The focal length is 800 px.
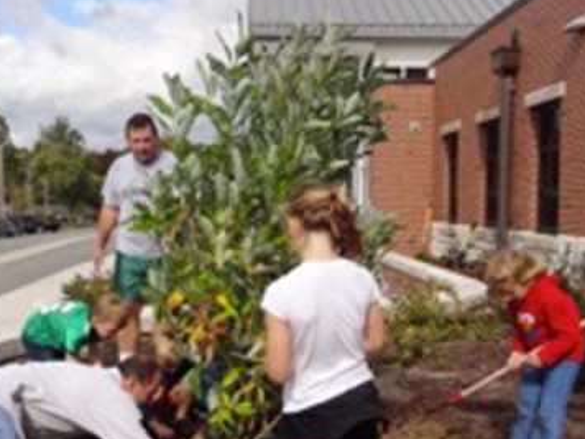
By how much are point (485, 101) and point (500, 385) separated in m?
9.25

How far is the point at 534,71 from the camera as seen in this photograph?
12292 mm

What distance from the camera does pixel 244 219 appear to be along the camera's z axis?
3.63m

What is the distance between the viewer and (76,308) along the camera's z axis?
481 cm

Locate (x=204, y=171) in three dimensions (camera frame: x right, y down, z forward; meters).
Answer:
(-0.42, -0.23, 3.78)

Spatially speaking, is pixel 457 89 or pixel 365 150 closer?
pixel 365 150

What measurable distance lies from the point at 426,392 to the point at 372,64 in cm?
270

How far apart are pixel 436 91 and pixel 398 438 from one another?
46.7 ft

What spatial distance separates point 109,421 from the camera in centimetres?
333

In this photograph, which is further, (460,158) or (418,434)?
(460,158)

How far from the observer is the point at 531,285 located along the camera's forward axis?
4057 millimetres

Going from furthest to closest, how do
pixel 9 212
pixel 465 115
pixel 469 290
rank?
pixel 9 212, pixel 465 115, pixel 469 290

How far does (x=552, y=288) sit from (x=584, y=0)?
7.71 meters

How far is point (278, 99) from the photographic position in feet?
12.3

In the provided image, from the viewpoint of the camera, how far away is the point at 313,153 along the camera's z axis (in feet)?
12.1

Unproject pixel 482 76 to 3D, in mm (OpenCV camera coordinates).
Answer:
(3415, -2585, 14739)

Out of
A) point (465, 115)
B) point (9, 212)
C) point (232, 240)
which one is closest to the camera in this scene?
point (232, 240)

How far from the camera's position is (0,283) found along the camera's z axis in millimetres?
16938

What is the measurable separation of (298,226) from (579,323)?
187 cm

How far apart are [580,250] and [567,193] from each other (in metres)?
1.00

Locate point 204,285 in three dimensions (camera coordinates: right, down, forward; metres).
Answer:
(-0.39, 0.29, 3.51)

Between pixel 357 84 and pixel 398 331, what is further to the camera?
pixel 398 331

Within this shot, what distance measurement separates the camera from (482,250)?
46.2 ft
